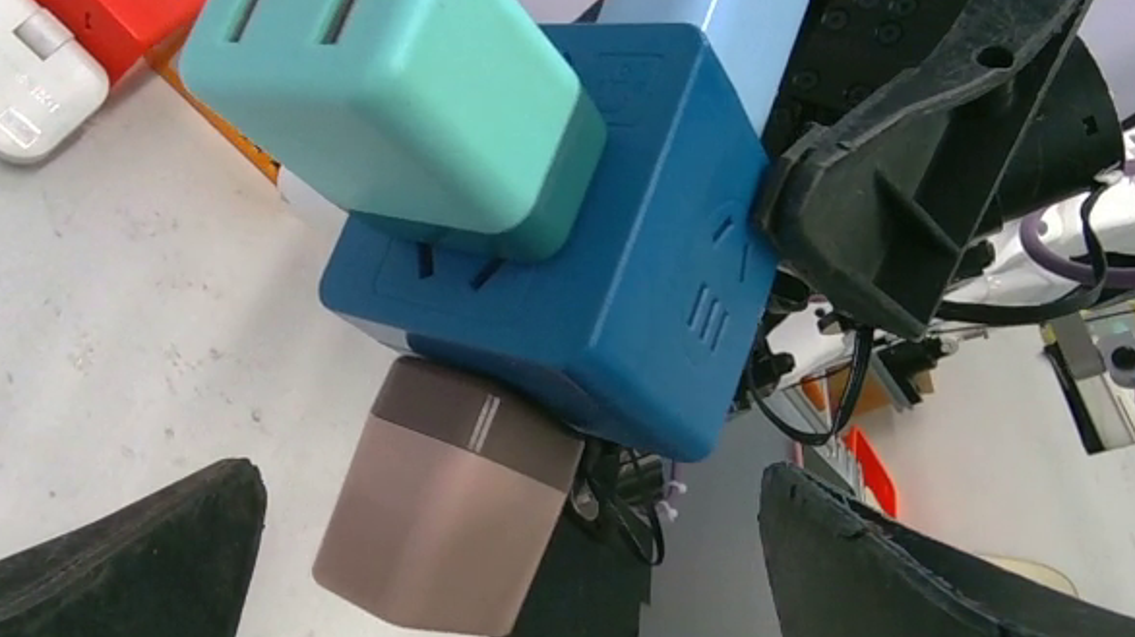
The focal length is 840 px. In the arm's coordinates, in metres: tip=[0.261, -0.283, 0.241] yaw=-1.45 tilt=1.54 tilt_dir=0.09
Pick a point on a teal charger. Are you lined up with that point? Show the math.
Teal charger: pixel (367, 55)
Going straight down, the gripper lands at: (507, 475)
Error right in the picture: about -0.067 m
Error up in the picture: about 0.010 m
Picture right, in the arm's axes = (cos(yaw), sin(yaw)) = (cos(-1.45), sin(-1.45)) = (0.121, -0.993)
Picture up, in the arm's axes = (-sin(yaw), cos(yaw)) = (0.993, 0.121)
Move = error right * picture right + error up * picture up = -0.067 * (0.121, -0.993) + 0.010 * (0.993, 0.121) = (0.002, 0.068) m
New position = tip + move = (0.261, -0.283) + (0.002, 0.068) = (0.263, -0.215) m
Distance to move = sqrt(0.002^2 + 0.068^2) = 0.068 m
Lined up (within 0.02 m)? 0.068 >= 0.02, so no
